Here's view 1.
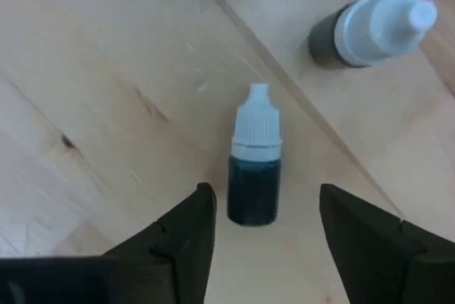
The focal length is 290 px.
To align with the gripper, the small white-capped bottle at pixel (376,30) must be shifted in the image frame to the left.
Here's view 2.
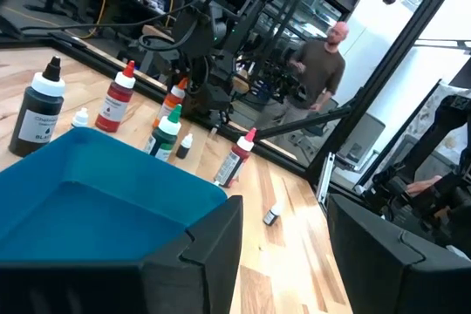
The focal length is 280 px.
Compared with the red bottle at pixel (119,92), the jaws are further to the right in the image.
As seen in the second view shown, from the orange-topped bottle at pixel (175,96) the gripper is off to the right.
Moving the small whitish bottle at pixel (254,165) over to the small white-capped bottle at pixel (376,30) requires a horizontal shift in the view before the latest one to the right.
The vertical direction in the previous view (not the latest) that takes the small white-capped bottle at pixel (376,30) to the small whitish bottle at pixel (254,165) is down.
